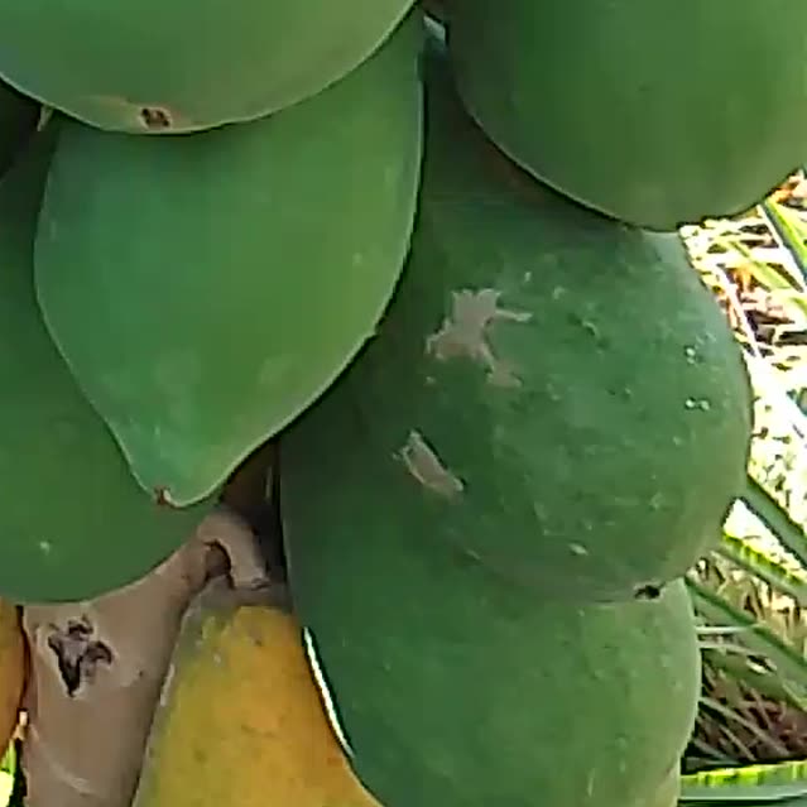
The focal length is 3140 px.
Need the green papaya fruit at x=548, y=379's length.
16 cm
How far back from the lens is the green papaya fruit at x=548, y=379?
91 cm
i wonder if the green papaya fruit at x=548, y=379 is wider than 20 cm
no
